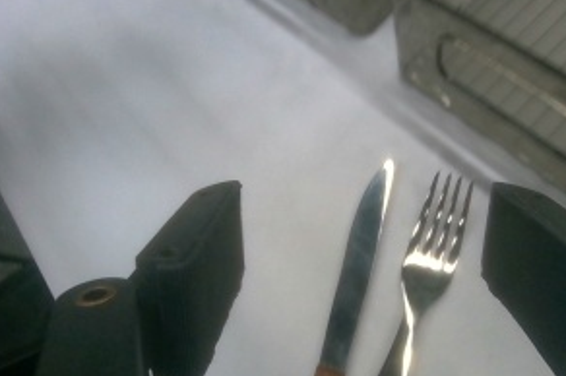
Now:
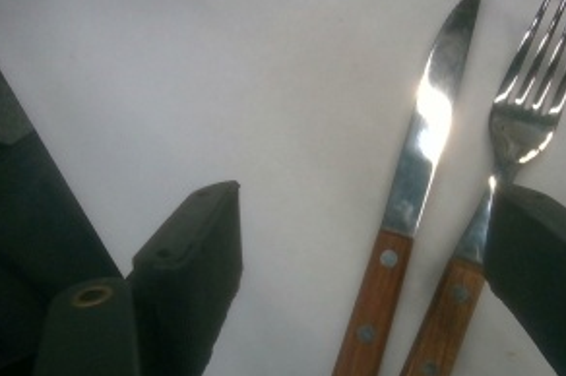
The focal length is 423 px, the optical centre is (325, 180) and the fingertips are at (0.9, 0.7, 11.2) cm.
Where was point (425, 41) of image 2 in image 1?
[352, 204]
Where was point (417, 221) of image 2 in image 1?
[347, 357]
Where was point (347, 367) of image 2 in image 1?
out of view
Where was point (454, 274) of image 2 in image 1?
out of view
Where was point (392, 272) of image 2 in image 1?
out of view
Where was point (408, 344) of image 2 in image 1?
out of view
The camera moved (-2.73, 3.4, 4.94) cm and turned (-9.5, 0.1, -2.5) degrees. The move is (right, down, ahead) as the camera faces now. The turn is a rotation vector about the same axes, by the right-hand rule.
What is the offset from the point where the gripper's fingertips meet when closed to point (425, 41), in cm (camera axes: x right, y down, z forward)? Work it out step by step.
In image 1: (352, 204)
Lens distortion: small
Corrected for the turn = (352, 204) rotated by (9.5, -0.1, 2.5) degrees = (352, 135)
Shift in y = 135 − 41 = 94 px
Pixels from centre = 135 − 180 = -45 px
Depth = (focal length × move down − pixels from centre × move ahead) ÷ shift = (423 × 3.4 − (-45) × 4.94) ÷ 94 = (1438.2 − (-222.3)) ÷ 94 = 1660.5 ÷ 94 = 17.7 cm
Right of the camera = (x − centre x) × depth ÷ focal length = (425 − 325) × 17.7 ÷ 423 = 4.2 cm
Down from the camera = (y − centre y) × depth ÷ focal length = (41 − 180) × 17.7 ÷ 423 = -5.8 cm
Offset = (right, down, depth) − fingertips = (4.2, -5.8, 17.7) − (0.9, 0.7, 11.2) = (3.3, -6.5, 6.5) cm
Between the fingers? no
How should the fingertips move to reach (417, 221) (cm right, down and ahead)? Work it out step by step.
In image 1: (347, 357)
Lens distortion: small
Corrected for the turn = (347, 357) rotated by (9.5, -0.1, 2.5) degrees = (339, 280)
Shift in x = 339 − 417 = -78 px
Pixels from centre = 339 − 325 = 14 px
Depth = (focal length × move right − pixels from centre × move ahead) ÷ shift = (423 × (-2.73) − 14 × 4.94) ÷ (-78) = (-1154.79 − 69.16) ÷ (-78) = -1223.95 ÷ (-78) = 15.7 cm
Right of the camera = (x − centre x) × depth ÷ focal length = (417 − 325) × 15.7 ÷ 423 = 3.4 cm
Down from the camera = (y − centre y) × depth ÷ focal length = (221 − 180) × 15.7 ÷ 423 = 1.5 cm
Offset = (right, down, depth) − fingertips = (3.4, 1.5, 15.7) − (0.9, 0.7, 11.2) = (2.5, 0.8, 4.5) cm
Between the fingers? no
